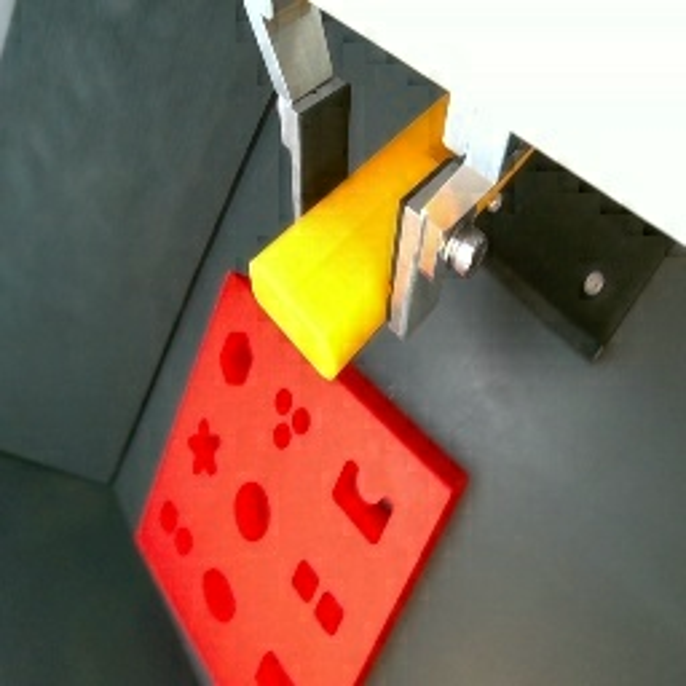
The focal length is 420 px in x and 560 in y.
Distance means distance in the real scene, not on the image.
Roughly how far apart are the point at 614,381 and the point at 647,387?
1.7 cm

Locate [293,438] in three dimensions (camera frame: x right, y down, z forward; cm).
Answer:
(-3.2, 5.3, 32.3)

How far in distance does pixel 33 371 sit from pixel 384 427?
1.323 feet

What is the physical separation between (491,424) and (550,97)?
256 millimetres

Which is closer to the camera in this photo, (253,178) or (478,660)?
(478,660)

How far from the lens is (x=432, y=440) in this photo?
1.043 feet

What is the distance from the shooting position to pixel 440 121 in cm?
18.8

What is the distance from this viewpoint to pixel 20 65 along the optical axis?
36.4 cm

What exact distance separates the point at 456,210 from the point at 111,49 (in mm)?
389

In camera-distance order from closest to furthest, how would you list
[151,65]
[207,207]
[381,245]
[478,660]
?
[381,245], [478,660], [151,65], [207,207]

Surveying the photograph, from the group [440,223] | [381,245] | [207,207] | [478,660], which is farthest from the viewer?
[207,207]

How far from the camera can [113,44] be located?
0.369 m

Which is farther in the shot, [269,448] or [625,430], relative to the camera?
[269,448]

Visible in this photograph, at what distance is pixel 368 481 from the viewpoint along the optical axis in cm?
29.0

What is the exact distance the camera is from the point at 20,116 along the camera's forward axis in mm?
377

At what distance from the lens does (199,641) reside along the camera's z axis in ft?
1.201

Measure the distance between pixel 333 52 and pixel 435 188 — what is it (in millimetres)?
314

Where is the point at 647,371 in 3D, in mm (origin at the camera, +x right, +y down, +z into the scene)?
(190, 12, 253)

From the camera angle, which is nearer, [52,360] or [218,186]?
[218,186]

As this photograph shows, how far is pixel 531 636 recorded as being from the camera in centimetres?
27.9

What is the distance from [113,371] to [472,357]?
1.276ft

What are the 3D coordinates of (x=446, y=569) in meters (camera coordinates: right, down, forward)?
(0.082, 0.124, 0.309)

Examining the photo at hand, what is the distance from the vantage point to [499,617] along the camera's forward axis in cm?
28.9
